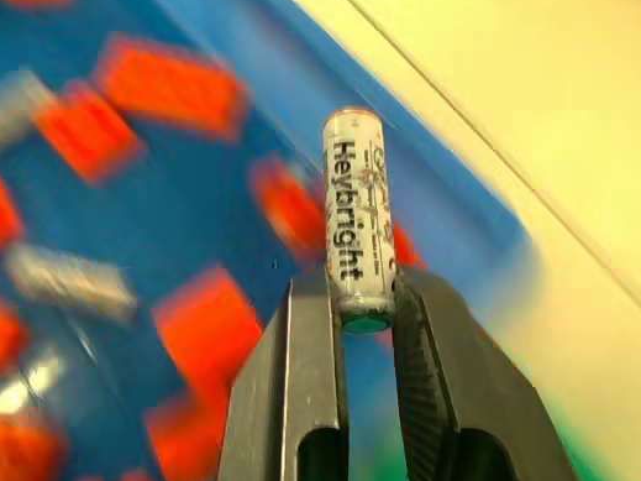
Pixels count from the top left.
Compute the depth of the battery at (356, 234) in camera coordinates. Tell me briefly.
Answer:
Estimated at 10.0 centimetres.
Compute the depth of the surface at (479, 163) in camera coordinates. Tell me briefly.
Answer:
Estimated at 23.5 centimetres.
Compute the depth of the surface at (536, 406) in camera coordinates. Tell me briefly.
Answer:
Estimated at 6.4 centimetres.
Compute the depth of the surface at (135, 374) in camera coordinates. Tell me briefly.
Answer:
Estimated at 17.4 centimetres.
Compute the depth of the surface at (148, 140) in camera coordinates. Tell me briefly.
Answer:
Estimated at 21.1 centimetres.
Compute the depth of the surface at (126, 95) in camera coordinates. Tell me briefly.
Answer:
Estimated at 21.7 centimetres.
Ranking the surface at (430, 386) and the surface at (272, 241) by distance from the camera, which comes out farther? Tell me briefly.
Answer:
The surface at (272, 241) is the more distant one.
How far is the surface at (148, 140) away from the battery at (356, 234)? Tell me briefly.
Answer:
Around 14.5 centimetres, point to point.
